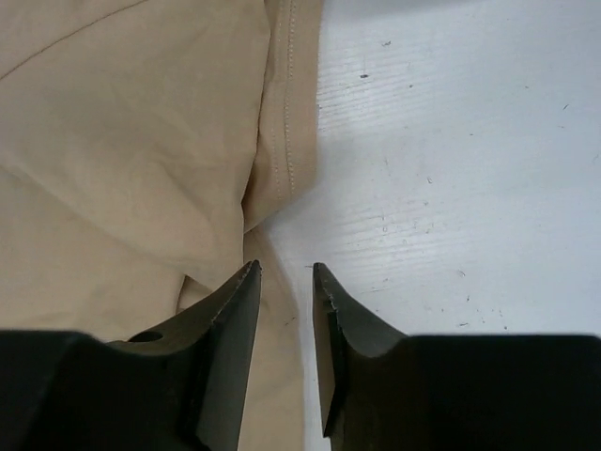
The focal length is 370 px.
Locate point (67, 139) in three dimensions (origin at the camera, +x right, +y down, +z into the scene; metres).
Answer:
(-0.140, -0.055, 0.218)

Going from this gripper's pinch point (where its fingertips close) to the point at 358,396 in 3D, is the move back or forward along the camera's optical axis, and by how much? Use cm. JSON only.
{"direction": "back", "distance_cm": 9.6}

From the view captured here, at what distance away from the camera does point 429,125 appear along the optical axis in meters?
0.219

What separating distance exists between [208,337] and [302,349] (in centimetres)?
19.2

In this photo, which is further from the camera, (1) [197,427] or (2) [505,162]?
(2) [505,162]

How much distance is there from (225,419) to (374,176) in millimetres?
175

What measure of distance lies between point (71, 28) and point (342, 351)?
244 mm

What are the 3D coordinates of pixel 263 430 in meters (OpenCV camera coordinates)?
(-0.028, 0.149, 0.273)

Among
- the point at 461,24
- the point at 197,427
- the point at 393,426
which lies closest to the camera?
the point at 393,426

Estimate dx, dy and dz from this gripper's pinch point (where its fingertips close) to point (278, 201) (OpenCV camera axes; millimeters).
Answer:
(-8, -35, 82)

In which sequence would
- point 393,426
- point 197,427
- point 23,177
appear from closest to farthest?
1. point 393,426
2. point 197,427
3. point 23,177

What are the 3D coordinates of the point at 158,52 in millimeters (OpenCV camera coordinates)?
(-83, -104, 212)

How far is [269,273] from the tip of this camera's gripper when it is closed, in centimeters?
9.5

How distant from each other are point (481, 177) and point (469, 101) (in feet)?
0.152

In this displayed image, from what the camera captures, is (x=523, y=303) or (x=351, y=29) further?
(x=523, y=303)

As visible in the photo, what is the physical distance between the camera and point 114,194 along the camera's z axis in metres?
0.208

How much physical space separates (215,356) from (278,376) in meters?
0.206

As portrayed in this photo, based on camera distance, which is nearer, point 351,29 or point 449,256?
point 351,29

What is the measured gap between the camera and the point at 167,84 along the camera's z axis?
8.49 inches

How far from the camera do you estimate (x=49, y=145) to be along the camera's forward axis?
21.8 cm

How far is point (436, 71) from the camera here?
21.2 centimetres

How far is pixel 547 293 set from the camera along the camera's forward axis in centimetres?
24.2

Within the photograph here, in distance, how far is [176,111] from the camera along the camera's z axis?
21.9 cm

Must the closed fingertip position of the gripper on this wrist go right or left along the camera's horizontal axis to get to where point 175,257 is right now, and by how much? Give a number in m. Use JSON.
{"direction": "left", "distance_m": 0.065}

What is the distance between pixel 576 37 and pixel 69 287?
0.349m

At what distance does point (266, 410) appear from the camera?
26.9cm

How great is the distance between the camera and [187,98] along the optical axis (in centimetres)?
21.7
